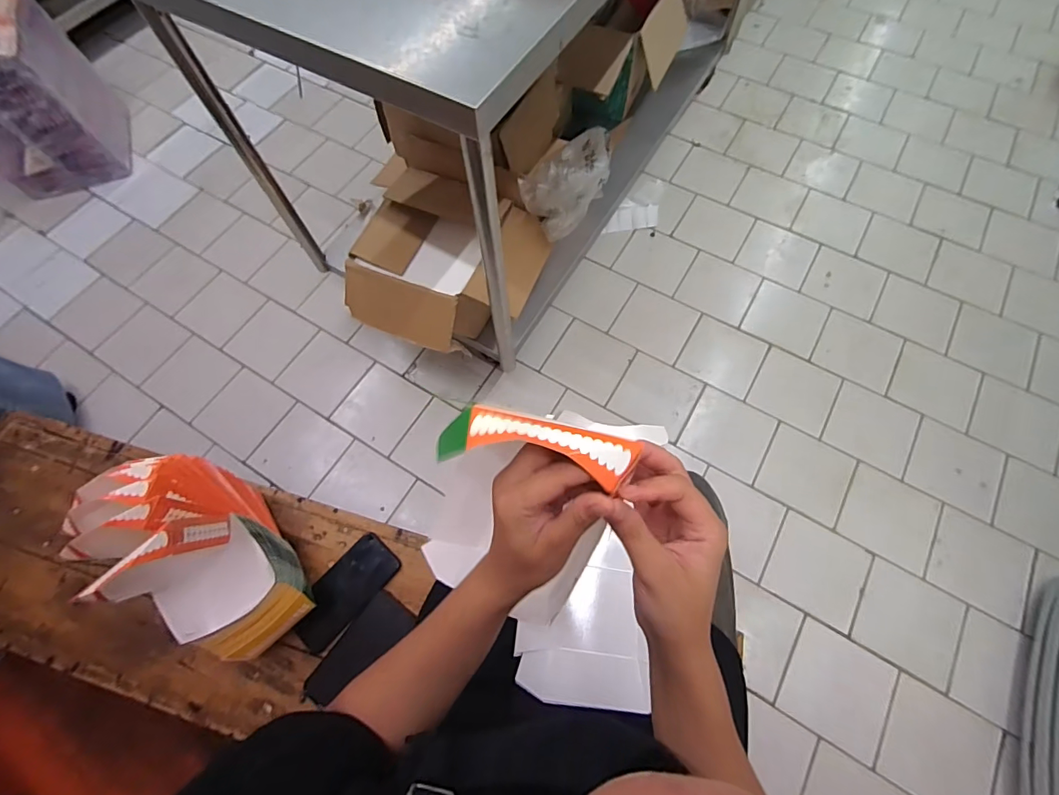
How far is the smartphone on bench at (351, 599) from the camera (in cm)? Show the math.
Edges: (386, 546), (298, 639)
Real size ≈ 18.0 cm
Apparent size = √((386 − 298)² + (639 − 546)²) = 128 px
Focal length ≈ 470 px
Depth = focal length × real size / apparent size = 470 × 18.0 / 128 = 66.1 cm
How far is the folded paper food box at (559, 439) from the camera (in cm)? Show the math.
Edges: (443, 430), (634, 467)
Real size ≈ 11.3 cm
Apparent size = √((634 − 443)² + (467 − 430)²) = 195 px
Depth = focal length × real size / apparent size = 470 × 11.3 / 195 = 27.2 cm
